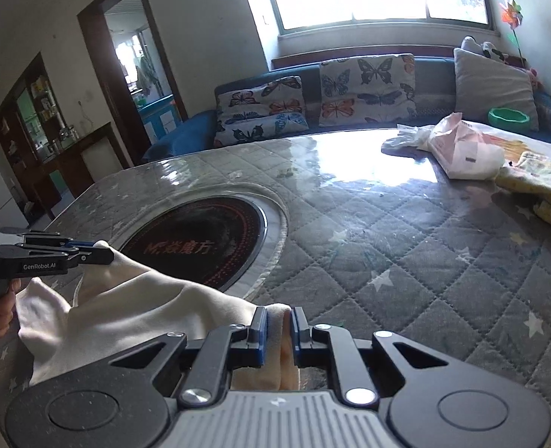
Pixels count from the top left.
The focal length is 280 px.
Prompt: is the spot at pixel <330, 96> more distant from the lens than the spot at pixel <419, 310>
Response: yes

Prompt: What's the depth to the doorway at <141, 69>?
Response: roughly 3.4 metres

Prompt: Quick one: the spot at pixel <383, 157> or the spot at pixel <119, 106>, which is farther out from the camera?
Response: the spot at pixel <119, 106>

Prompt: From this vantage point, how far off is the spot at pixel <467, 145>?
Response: roughly 0.3 metres

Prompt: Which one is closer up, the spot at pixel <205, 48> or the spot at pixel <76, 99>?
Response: the spot at pixel <205, 48>

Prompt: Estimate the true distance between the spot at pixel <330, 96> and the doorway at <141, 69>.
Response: roughly 3.3 metres

